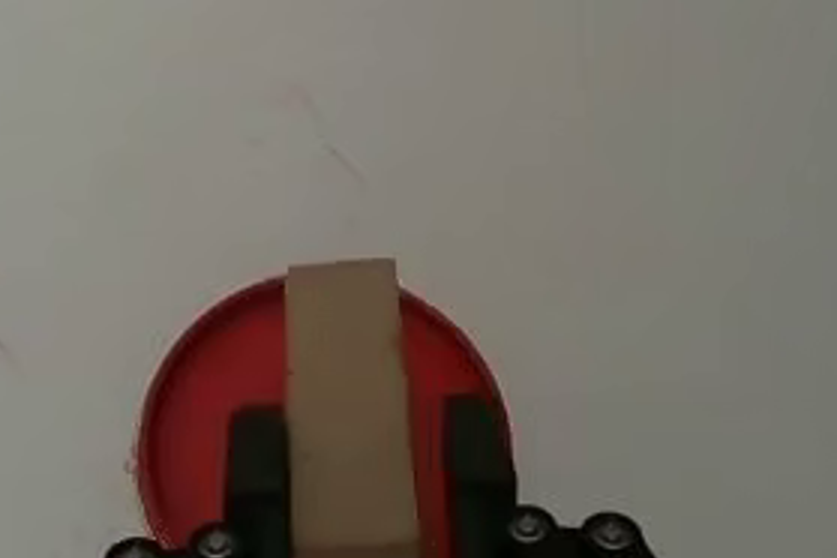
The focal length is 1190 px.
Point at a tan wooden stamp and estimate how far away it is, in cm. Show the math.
Position in the image: (352, 433)
Endpoints: (288, 437), (410, 428)
Size in the image = sqrt((410 - 288)^2 + (437 - 428)^2) = 122 px
Actual size: about 1.8 cm
Distance from the camera = focal length * actual size / size in the image = 1190 * 1.8 / 122 = 17.6 cm
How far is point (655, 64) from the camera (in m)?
0.275
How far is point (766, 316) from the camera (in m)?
0.248
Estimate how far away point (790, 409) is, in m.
0.238
